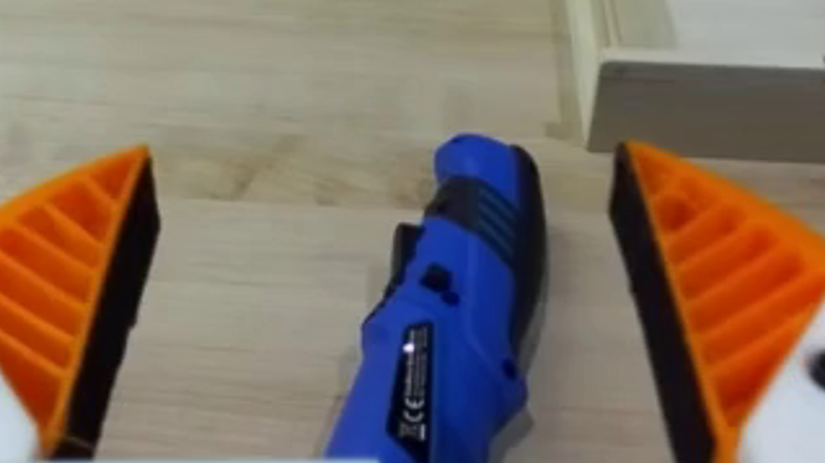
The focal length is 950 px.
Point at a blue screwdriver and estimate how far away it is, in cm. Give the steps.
Position in the image: (438, 337)
Edge pixels: (360, 344), (525, 386)
Size in pixels = √((525 - 360)² + (386 - 344)²) = 170 px
Physical size ≈ 5.4 cm
Distance from the camera = focal length · physical size / size in pixels = 950 · 5.4 / 170 = 30.2 cm
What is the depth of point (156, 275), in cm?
37.5
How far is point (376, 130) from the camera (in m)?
0.44
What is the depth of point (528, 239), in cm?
34.7
